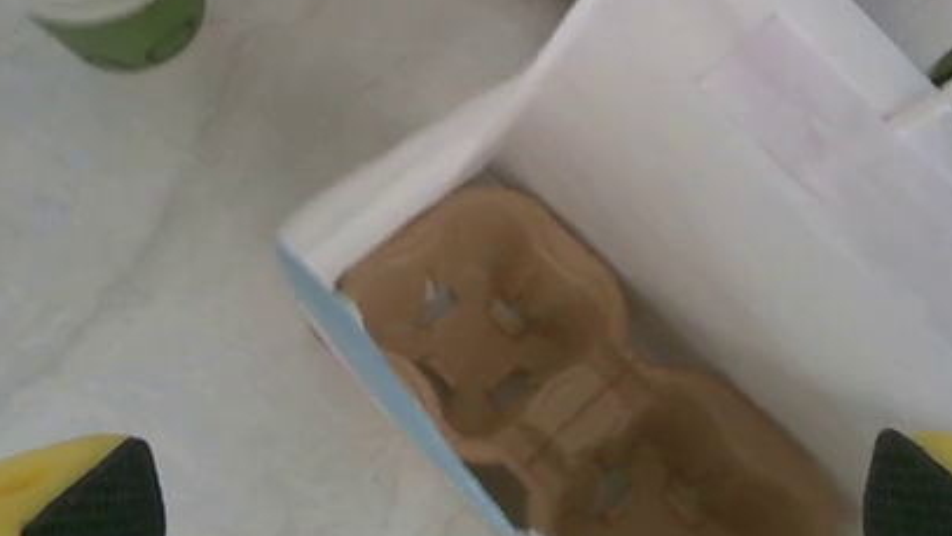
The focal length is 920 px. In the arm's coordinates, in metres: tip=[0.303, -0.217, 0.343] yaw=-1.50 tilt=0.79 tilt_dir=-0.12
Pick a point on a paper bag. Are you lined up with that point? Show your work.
Paper bag: pixel (801, 202)
Spot straight below the gripper: (365, 447)
Error right in the picture ~ 0.102 m
Error up in the picture ~ 0.062 m
Picture right, in the arm's axes = (cos(yaw), sin(yaw)) = (cos(-1.50), sin(-1.50)) = (0.071, -0.997)
Picture up, in the arm's axes = (-sin(yaw), cos(yaw)) = (0.997, 0.071)
Move = error right * picture right + error up * picture up = 0.102 * (0.071, -0.997) + 0.062 * (0.997, 0.071) = (0.069, -0.097) m
Target = tip + move = (0.303, -0.217) + (0.069, -0.097) = (0.372, -0.314) m
Length of the move = sqrt(0.069**2 + (-0.097)**2) = 0.119 m
Lined up (within 0.02 m)? 0.119 >= 0.02, so no
